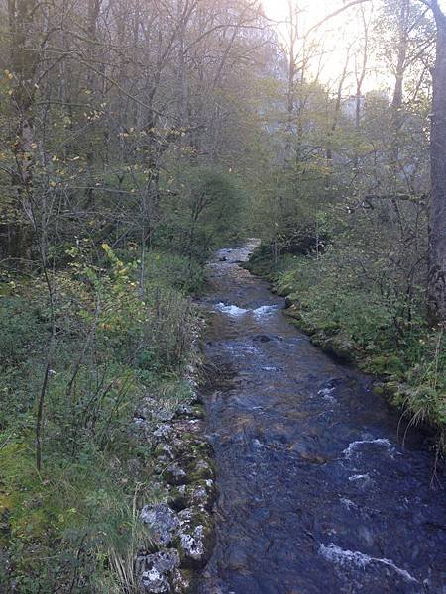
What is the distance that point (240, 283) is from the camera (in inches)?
701

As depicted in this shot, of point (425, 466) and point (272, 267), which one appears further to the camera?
point (272, 267)

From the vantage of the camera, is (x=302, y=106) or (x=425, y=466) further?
(x=302, y=106)

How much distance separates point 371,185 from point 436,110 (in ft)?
7.23

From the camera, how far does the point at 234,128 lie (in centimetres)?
2277

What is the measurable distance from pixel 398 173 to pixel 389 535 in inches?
272

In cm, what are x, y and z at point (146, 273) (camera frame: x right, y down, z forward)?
(-180, -55, 1041)

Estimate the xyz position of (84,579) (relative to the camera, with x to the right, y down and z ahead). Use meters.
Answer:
(-0.97, 1.98, 3.10)

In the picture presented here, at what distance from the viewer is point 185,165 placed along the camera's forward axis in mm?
14281

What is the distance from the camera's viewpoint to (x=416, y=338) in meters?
8.13

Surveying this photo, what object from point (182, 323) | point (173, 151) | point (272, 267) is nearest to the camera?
point (182, 323)

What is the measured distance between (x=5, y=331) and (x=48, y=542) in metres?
3.31

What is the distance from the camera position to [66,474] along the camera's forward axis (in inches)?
157

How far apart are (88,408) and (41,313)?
224 cm

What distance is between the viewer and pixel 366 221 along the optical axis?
9.55 meters

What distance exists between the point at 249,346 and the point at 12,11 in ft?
25.6

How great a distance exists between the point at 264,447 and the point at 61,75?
36.0 ft

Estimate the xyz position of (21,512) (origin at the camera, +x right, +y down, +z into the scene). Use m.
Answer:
(-1.60, 1.71, 3.52)

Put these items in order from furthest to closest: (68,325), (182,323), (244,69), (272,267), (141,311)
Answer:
(244,69) > (272,267) > (182,323) > (141,311) > (68,325)

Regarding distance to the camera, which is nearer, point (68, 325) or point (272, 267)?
point (68, 325)

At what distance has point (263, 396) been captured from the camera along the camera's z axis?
7691 mm

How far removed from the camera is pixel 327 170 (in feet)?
56.3

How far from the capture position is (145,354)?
22.5ft
